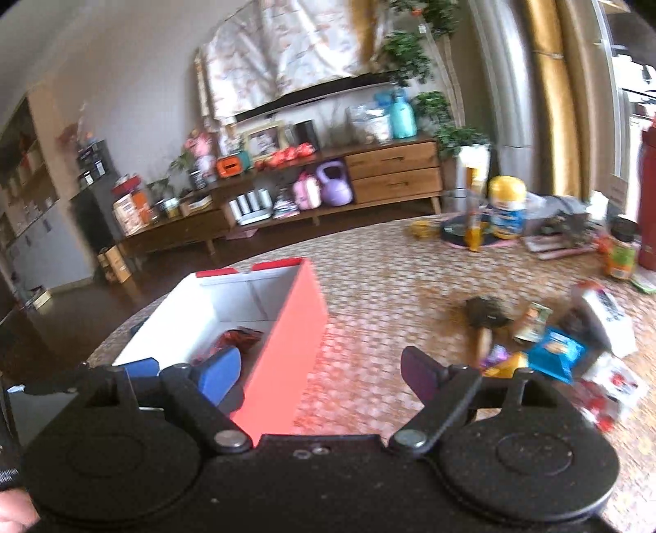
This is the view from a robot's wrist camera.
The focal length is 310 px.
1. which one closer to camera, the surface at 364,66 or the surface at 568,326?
The surface at 568,326.
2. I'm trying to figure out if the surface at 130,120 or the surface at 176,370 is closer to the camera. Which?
The surface at 176,370.
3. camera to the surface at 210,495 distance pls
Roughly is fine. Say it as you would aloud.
Four centimetres.
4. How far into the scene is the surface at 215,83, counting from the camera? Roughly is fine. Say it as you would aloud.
One hundred fifty-six centimetres.
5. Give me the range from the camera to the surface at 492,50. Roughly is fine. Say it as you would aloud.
One hundred four centimetres.
